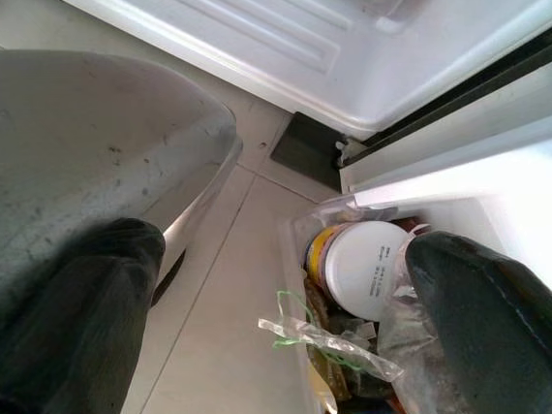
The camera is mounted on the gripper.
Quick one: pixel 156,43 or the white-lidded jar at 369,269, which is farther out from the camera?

pixel 156,43

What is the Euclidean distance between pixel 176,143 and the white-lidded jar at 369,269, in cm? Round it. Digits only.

23

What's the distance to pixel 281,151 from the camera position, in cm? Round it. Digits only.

47

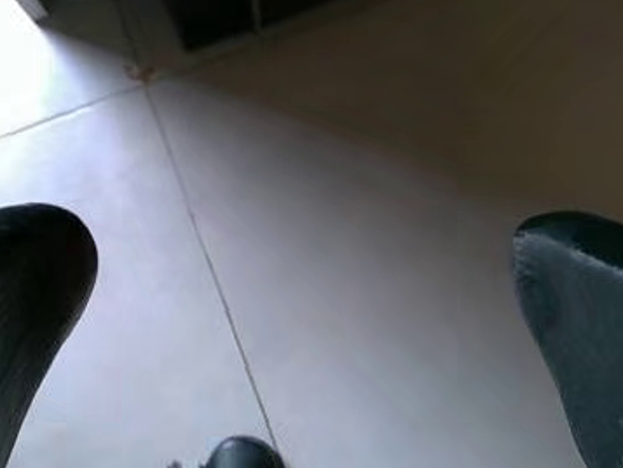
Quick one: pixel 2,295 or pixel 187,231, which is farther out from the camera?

pixel 187,231

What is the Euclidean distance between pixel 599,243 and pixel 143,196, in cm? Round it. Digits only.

61

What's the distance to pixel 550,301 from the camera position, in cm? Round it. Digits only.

10

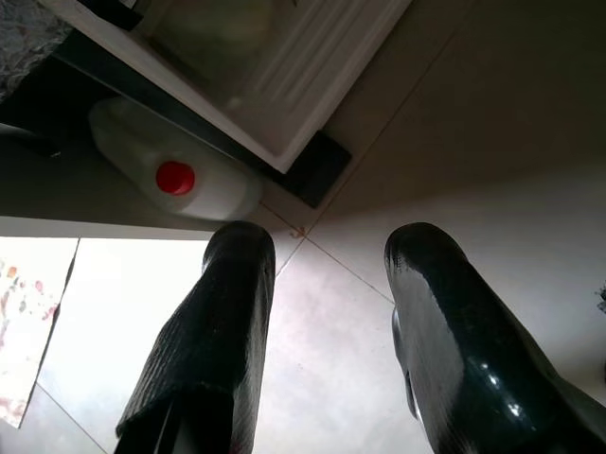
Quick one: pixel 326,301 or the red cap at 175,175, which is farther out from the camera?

pixel 326,301

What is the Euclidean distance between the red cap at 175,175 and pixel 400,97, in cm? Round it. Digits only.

38

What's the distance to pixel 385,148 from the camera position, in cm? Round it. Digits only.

63

